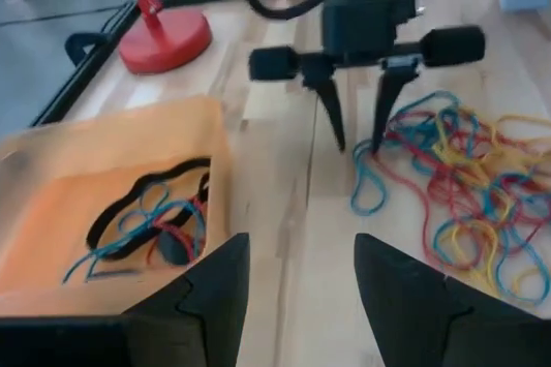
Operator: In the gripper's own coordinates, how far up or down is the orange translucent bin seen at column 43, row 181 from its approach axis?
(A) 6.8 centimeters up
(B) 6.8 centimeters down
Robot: (B)
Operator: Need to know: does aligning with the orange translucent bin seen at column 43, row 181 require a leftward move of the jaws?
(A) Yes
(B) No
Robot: (A)
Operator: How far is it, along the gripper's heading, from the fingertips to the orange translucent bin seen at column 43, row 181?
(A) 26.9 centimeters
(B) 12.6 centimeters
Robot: (A)
